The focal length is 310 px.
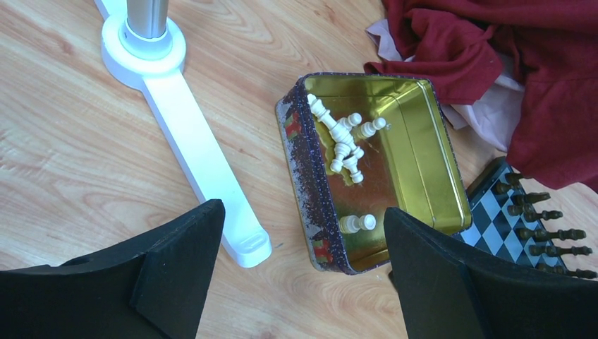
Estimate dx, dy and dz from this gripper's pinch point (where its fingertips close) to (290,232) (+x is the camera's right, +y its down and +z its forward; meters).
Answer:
(-0.012, 0.035, 0.125)

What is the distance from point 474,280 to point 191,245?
8.9 centimetres

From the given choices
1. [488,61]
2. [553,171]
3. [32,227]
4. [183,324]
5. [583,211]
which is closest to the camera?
[183,324]

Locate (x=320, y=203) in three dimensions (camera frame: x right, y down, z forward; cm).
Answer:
(1.3, 2.5, 24.8)

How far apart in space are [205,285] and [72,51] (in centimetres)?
21.5

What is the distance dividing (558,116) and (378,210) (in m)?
0.225

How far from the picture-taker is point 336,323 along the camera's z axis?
0.275 metres

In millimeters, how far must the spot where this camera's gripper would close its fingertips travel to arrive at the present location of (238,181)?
127

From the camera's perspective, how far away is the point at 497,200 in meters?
0.410

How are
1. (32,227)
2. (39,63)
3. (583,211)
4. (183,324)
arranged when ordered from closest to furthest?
(183,324)
(32,227)
(39,63)
(583,211)

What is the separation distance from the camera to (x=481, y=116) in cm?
38.4

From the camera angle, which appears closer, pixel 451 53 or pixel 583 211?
pixel 451 53

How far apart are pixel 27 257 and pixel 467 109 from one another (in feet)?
1.426

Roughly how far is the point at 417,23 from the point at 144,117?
31.3 centimetres

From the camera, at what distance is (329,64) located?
13.57 inches

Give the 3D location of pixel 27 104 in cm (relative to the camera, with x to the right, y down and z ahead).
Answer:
(-18.8, -4.7, 20.5)

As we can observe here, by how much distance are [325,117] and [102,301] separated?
25.9 cm

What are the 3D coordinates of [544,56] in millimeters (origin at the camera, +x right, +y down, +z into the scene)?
(262, -127, 328)

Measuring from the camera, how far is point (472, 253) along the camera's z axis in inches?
3.47

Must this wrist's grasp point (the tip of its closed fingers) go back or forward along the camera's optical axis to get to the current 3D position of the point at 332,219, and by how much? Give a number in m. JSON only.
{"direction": "forward", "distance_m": 0.088}

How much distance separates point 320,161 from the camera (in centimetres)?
24.2

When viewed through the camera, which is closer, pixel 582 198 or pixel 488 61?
pixel 488 61

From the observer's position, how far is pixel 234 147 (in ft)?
0.879

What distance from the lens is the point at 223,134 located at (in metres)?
0.266

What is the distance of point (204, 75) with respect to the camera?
270 mm

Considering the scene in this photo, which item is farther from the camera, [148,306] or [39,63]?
[39,63]

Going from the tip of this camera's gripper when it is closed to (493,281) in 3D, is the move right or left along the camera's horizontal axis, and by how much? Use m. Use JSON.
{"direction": "right", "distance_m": 0.040}
